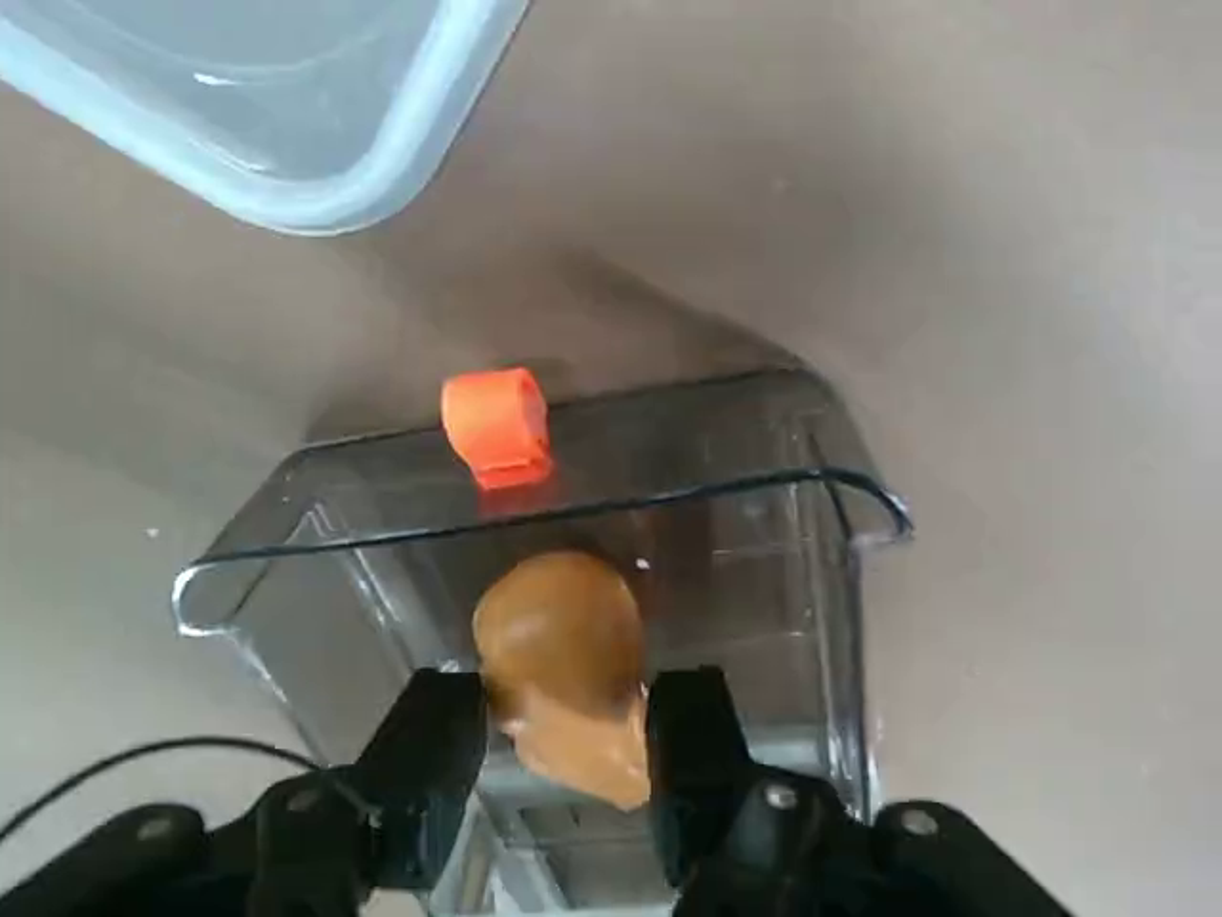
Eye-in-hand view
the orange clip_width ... 0.7 in
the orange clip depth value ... 5.0 in
